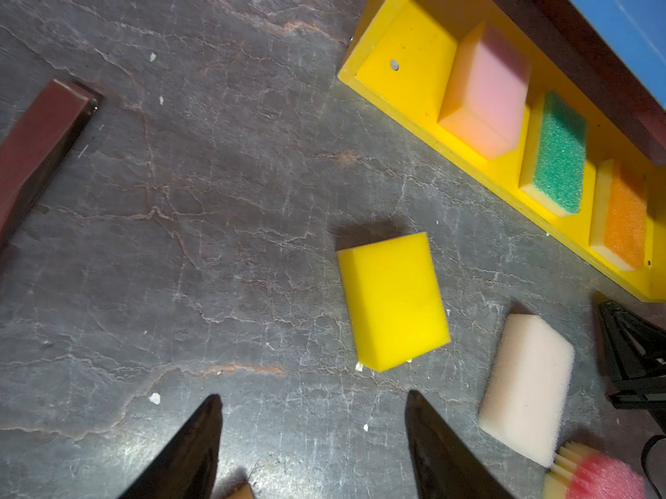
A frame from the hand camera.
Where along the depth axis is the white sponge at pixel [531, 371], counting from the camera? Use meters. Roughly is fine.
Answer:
It's roughly 0.26 m from the lens.
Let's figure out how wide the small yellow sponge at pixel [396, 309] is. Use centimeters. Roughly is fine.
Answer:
Probably around 7 cm.
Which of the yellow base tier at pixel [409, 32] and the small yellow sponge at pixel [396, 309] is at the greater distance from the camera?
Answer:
the yellow base tier
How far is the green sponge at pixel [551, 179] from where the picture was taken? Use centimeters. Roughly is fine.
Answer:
It's roughly 29 cm from the lens.
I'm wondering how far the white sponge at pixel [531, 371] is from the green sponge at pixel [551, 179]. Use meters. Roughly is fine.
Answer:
~0.18 m
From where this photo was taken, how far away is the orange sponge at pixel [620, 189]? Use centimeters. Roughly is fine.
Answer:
Close to 35 cm.
